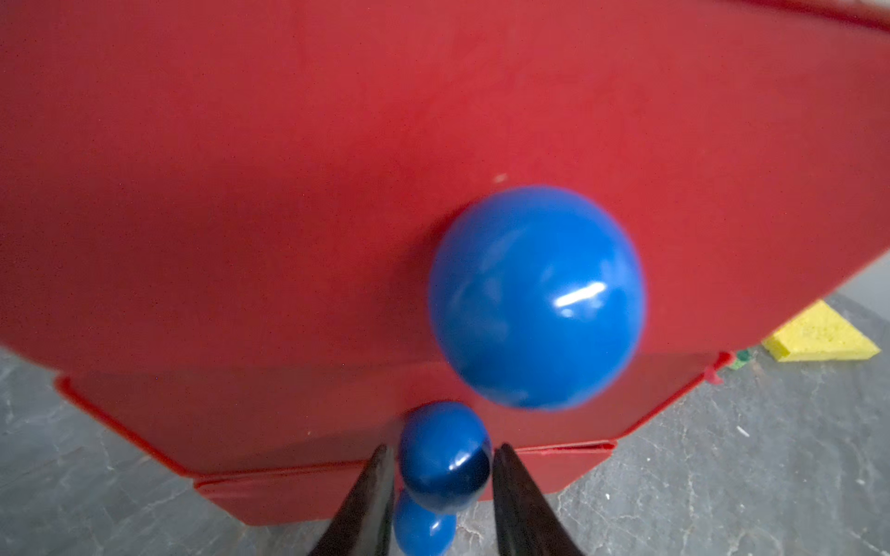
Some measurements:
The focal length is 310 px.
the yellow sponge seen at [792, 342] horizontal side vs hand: Right
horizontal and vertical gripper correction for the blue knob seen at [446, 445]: Right: 1 millimeter, then up: 7 millimeters
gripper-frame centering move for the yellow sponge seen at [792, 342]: Right: 349 millimeters, then down: 103 millimeters
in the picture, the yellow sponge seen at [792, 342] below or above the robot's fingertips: Above
